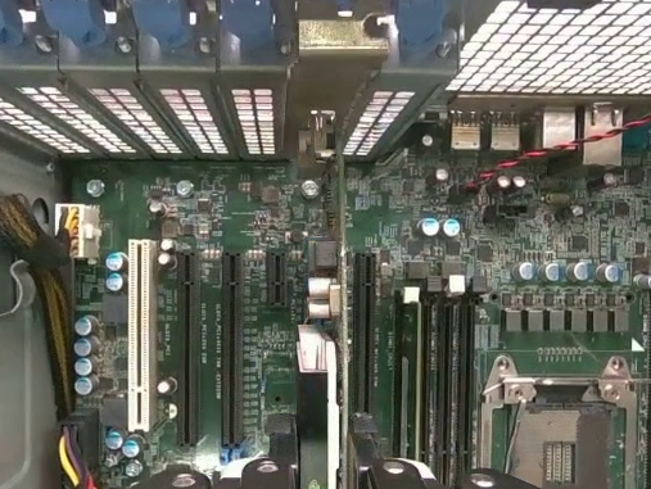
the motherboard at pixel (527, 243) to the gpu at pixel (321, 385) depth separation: 0.110 m.
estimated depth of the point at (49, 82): 0.135 m.
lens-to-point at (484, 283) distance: 0.226 m.
